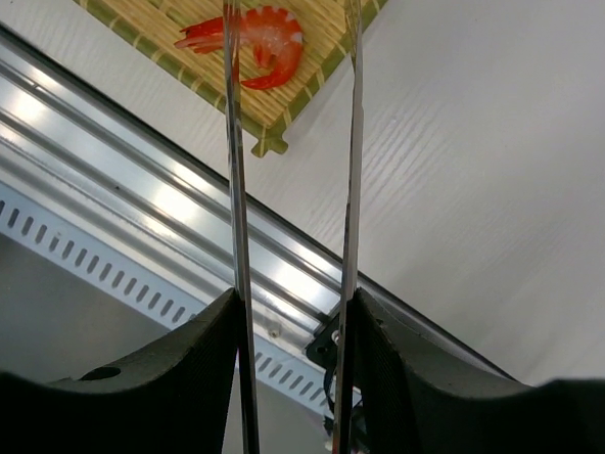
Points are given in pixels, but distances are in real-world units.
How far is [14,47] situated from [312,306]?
27.5cm

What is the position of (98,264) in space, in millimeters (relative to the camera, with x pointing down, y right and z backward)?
(29, -161, -314)

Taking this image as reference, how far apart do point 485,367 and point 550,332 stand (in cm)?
6.0

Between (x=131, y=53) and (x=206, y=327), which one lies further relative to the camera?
(x=131, y=53)

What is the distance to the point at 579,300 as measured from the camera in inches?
12.54

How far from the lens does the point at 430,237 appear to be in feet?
0.990

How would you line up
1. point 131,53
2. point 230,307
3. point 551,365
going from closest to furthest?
point 230,307 → point 131,53 → point 551,365

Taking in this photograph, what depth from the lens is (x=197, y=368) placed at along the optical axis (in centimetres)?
8.3

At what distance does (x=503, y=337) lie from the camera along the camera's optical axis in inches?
13.12

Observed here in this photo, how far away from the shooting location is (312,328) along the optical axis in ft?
1.088

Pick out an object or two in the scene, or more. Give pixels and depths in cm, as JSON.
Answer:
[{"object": "curled orange shrimp", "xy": [267, 37], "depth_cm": 24.0}]

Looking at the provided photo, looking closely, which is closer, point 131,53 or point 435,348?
point 435,348

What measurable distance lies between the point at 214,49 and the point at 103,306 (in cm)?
22.3

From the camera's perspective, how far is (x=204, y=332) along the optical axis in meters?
0.096

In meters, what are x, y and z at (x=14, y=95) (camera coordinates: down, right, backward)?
(-0.089, -0.196, -0.273)

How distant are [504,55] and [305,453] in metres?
0.380

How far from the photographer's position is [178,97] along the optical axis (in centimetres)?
27.1

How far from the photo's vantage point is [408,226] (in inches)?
11.78
